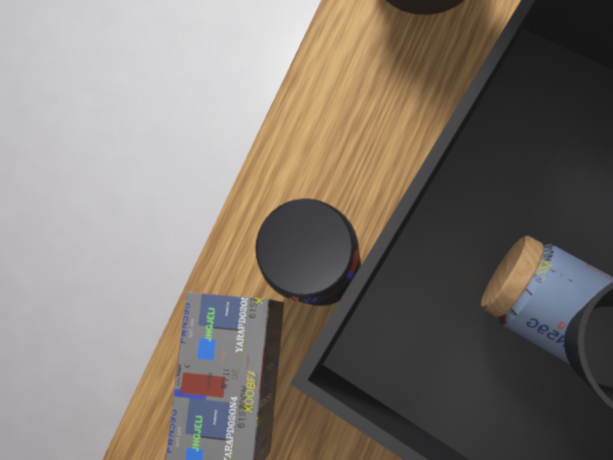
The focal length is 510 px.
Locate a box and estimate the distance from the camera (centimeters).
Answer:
[225, 379], 38.9 centimeters

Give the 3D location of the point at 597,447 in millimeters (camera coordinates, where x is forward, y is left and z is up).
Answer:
(415, -236, -176)

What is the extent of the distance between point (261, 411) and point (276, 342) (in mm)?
62

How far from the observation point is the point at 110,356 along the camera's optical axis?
1.196 meters

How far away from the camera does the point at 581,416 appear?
42.0 cm

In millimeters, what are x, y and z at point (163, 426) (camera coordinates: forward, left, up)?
(462, 129, -178)

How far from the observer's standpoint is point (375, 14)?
0.505 metres

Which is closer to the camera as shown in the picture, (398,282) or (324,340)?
(324,340)

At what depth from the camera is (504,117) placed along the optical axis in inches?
18.49

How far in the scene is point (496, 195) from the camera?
45.8 centimetres

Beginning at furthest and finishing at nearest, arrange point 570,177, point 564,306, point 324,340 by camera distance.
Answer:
point 570,177 → point 564,306 → point 324,340

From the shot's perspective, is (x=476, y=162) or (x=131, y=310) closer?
(x=476, y=162)

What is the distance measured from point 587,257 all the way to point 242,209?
309mm

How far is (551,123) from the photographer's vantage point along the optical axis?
46.4 cm

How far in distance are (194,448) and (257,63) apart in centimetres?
106.6

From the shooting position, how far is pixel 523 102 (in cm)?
47.0

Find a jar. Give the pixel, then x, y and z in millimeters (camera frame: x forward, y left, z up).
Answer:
[541,292], at (370, -170, -45)

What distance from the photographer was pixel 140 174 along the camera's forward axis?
1.264m

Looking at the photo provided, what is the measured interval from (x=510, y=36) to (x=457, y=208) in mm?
154
